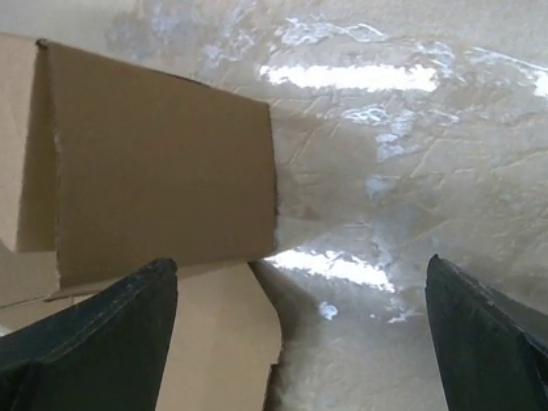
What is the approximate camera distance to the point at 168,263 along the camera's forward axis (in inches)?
5.63

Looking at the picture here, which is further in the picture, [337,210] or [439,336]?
[337,210]

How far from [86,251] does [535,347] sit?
4.40 inches

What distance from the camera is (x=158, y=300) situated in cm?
13.2

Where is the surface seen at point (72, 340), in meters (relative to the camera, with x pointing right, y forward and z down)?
(-0.033, 0.087, 0.022)

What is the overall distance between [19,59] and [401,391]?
16.6 cm

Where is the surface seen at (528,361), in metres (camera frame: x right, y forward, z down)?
(0.040, 0.079, 0.025)

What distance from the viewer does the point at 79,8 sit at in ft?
0.930

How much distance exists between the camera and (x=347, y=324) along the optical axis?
7.98 inches

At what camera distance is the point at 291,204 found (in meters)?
0.214

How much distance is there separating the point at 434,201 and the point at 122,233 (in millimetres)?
105

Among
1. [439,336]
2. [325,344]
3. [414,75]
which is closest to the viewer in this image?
[439,336]

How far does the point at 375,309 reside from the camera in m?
0.196

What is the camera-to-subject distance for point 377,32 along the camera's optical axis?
0.190 metres

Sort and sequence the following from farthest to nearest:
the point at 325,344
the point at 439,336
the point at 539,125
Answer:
1. the point at 325,344
2. the point at 539,125
3. the point at 439,336

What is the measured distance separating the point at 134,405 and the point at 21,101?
0.083 meters

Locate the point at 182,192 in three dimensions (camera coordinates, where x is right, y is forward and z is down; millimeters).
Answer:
(-30, 172, -4)

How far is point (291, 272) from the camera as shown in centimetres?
21.6

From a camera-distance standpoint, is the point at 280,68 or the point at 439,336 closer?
the point at 439,336

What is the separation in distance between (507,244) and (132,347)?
123mm

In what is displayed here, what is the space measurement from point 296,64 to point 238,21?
0.120ft

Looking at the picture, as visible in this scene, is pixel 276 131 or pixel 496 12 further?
pixel 276 131

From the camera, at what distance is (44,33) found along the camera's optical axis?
0.301 m
